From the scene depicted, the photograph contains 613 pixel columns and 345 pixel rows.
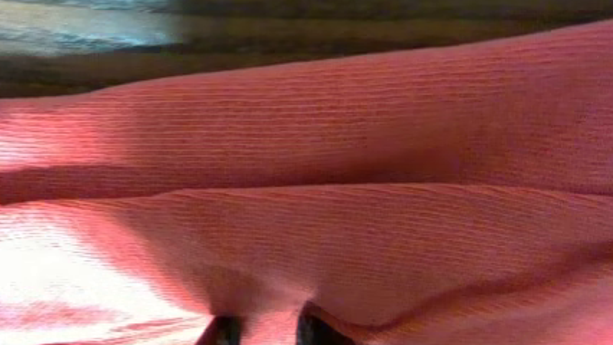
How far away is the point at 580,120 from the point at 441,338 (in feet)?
0.148

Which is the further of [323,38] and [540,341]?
[540,341]

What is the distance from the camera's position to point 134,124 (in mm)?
71

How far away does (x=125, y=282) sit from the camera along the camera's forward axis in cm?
8.1

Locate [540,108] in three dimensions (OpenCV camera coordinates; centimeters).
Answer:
(3.4, -0.9, 7.2)

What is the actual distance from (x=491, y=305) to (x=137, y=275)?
63 mm

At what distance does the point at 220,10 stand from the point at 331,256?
0.141 ft

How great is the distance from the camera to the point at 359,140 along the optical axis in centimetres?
7.3

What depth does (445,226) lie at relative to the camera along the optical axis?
0.077 meters

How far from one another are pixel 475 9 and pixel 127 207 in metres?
0.061

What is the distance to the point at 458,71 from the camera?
68mm

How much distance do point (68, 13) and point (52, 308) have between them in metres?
0.056

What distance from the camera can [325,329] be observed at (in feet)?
0.271

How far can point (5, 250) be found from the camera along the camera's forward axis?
0.257 ft

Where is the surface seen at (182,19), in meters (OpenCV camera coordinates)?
(-0.018, -0.022, 0.066)

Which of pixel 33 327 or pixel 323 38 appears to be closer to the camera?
pixel 323 38

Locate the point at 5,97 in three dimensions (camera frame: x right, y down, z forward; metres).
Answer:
(-0.049, -0.012, 0.072)

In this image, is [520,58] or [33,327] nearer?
[520,58]

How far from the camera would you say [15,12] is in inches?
2.56

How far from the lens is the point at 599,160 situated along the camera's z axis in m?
0.076

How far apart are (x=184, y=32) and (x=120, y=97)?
0.047 feet
